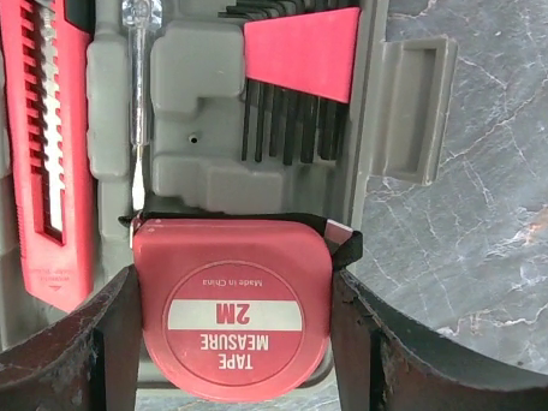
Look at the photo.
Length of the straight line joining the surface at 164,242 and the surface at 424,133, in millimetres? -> 81 millimetres
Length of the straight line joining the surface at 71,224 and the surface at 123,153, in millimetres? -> 28 millimetres
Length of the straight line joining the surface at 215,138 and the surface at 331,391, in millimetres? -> 118 millimetres
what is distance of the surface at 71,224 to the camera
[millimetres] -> 148 millimetres
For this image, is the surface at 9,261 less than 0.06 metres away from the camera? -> no
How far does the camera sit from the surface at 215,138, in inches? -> 6.0 inches
